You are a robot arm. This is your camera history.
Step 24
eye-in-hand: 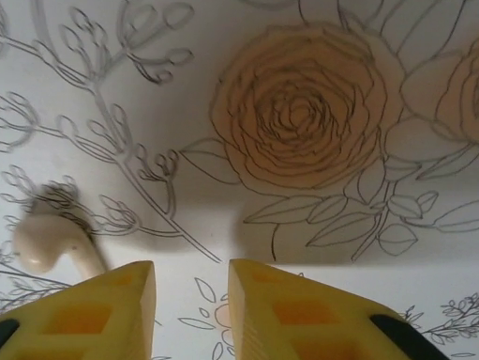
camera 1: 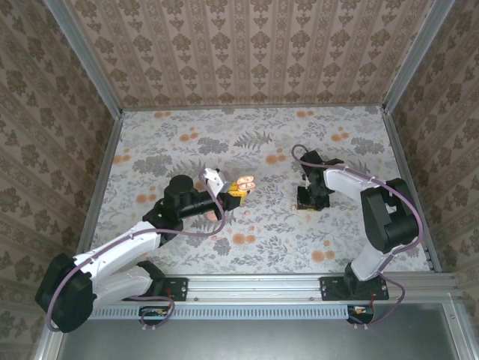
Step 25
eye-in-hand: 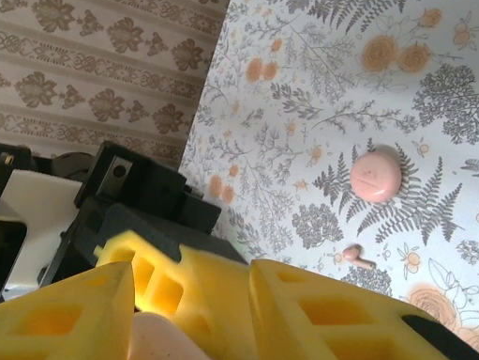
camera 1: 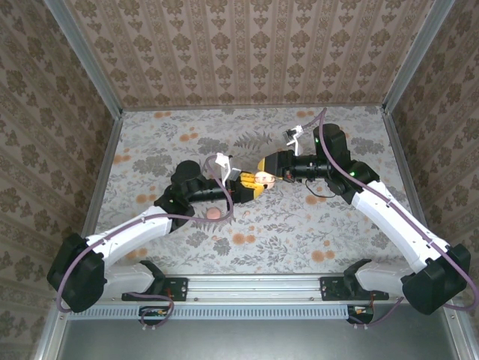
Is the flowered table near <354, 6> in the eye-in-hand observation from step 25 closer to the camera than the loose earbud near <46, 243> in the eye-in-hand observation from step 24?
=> Nope.
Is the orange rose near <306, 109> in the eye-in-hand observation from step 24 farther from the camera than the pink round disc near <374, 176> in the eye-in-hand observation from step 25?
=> Nope.
